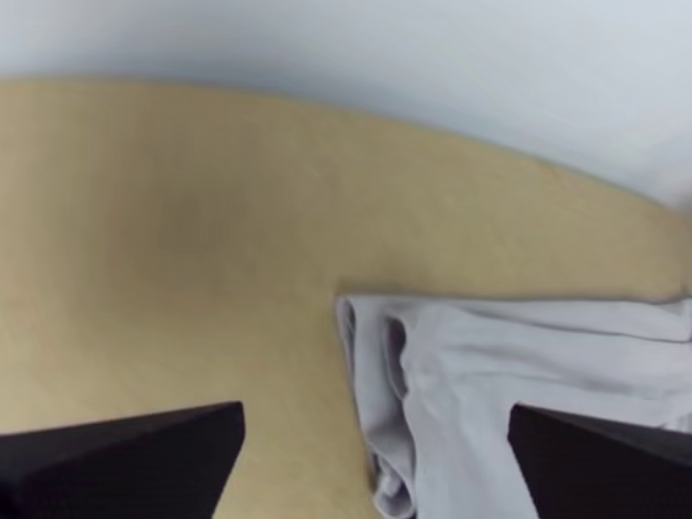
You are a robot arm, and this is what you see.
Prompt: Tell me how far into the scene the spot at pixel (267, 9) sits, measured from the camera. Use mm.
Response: 247

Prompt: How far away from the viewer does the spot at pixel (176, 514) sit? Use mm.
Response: 71

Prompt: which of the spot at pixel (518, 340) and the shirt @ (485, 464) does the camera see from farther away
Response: spot at pixel (518, 340)

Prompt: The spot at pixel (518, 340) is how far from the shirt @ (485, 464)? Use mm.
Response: 91

